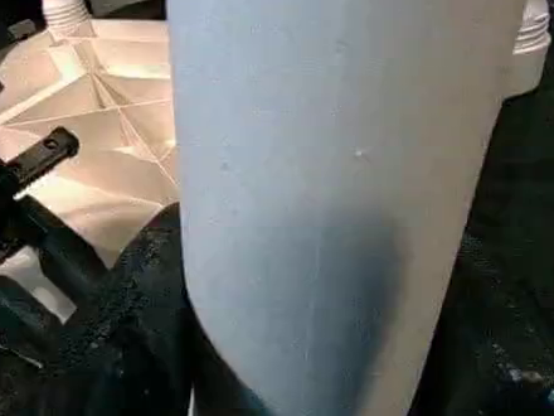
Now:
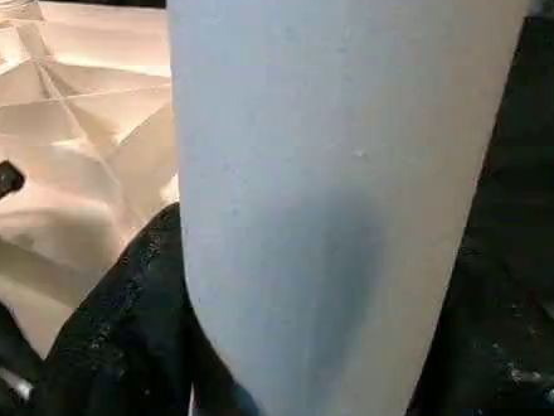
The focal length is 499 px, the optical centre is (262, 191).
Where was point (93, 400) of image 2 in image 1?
on the gripper
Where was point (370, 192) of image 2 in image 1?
moved
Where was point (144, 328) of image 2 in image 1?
on the gripper
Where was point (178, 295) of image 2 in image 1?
on the gripper
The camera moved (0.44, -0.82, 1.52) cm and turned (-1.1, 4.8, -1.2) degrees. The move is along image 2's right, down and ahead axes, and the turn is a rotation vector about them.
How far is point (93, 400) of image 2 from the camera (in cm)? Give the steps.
In image 1: it moves with the camera, so can't triangulate
Depth by eye ≈ 6.0 cm
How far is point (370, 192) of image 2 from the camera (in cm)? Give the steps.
In image 1: it moved, so can't triangulate
Depth by eye ≈ 5.5 cm
